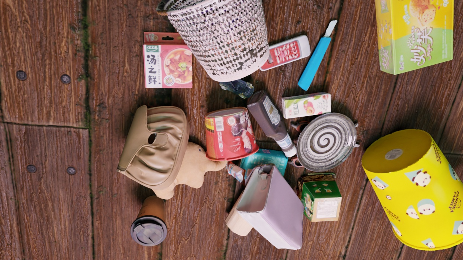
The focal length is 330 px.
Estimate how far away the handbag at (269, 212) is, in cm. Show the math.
Opposite edges: (273, 165), (274, 246)
True size ≈ 21.0 cm
Size in the image = √((274 - 273)² + (246 - 165)²) = 81 px
Distance = focal length · true size / size in the image = 330 · 21.0 / 81 = 85.6 cm
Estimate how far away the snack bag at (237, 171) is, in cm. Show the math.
Opposite edges: (228, 161), (243, 184)
True size ≈ 7.3 cm
Size in the image = √((243 - 228)² + (184 - 161)²) = 27 px
Distance = focal length · true size / size in the image = 330 · 7.3 / 27 = 89.2 cm
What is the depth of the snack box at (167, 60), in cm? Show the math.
Opposite edges: (167, 32), (167, 88)
True size ≈ 13.3 cm
Size in the image = 88 - 32 = 56 px
Distance = focal length · true size / size in the image = 330 · 13.3 / 56 = 78.4 cm
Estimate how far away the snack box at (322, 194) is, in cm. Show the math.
Opposite edges: (319, 172), (319, 221)
True size ≈ 14.0 cm
Size in the image = 221 - 172 = 49 px
Distance = focal length · true size / size in the image = 330 · 14.0 / 49 = 94.3 cm
